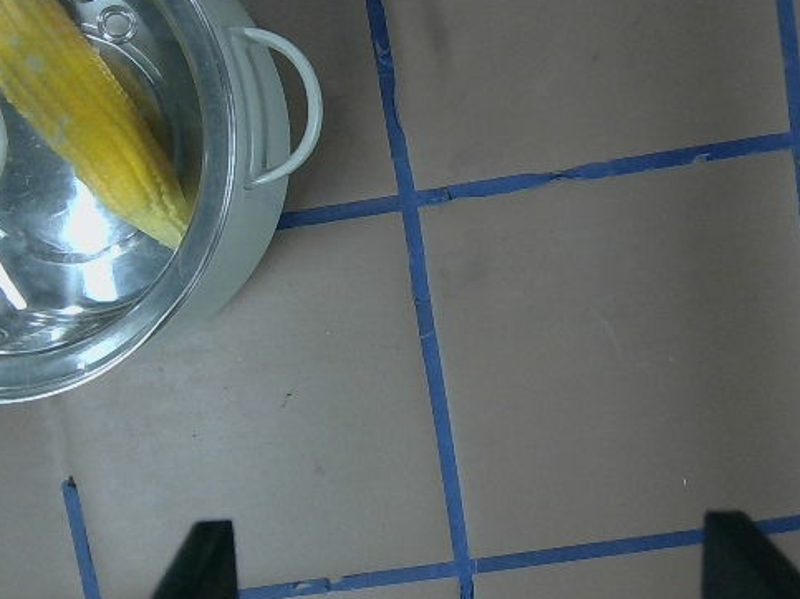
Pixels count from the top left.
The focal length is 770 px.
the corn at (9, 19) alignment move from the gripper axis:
8.1 inches left; 6.0 inches up
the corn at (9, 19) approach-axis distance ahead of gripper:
8.9 inches
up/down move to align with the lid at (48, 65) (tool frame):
5.2 inches up
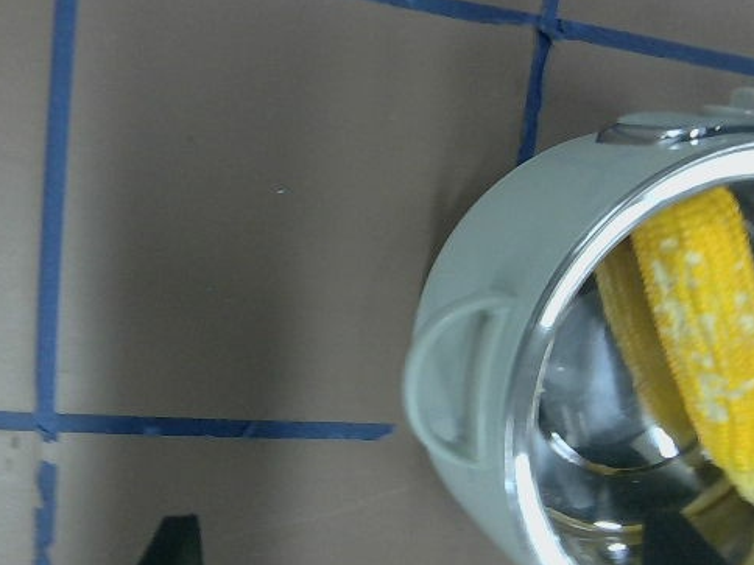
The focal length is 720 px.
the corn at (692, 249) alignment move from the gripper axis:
5.7 inches right; 1.9 inches up
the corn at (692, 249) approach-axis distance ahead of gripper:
7.2 inches
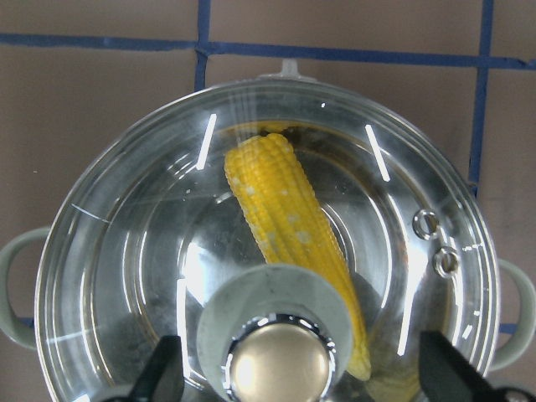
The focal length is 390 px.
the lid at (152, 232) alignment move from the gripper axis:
3.7 inches left; 1.1 inches up
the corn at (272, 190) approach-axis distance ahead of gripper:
3.2 inches
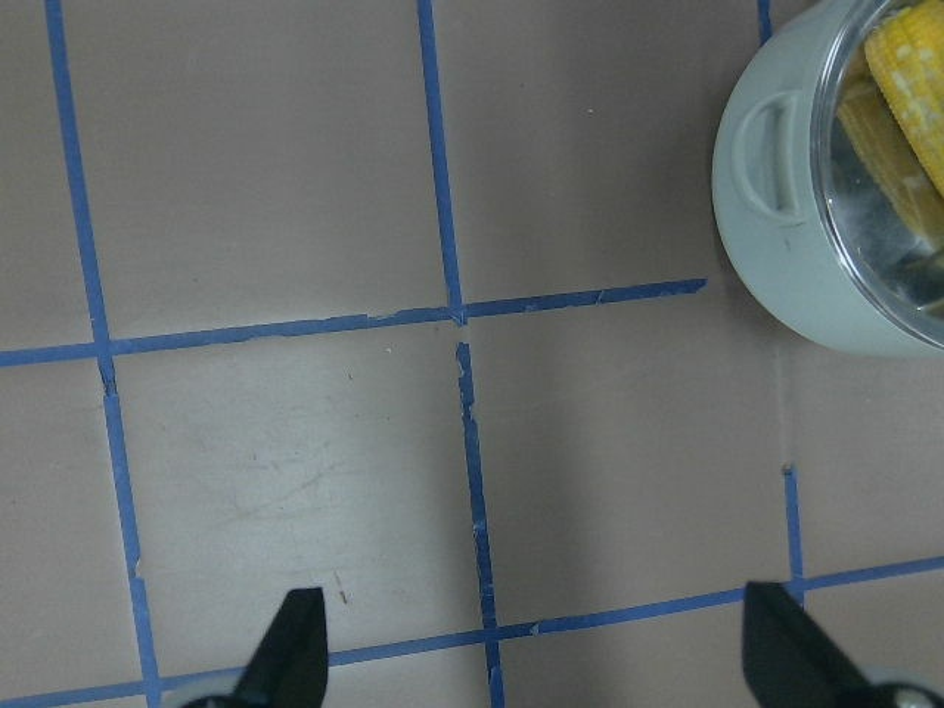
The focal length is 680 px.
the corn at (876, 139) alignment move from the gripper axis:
10.2 inches right; 6.8 inches up
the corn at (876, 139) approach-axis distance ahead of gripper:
12.6 inches
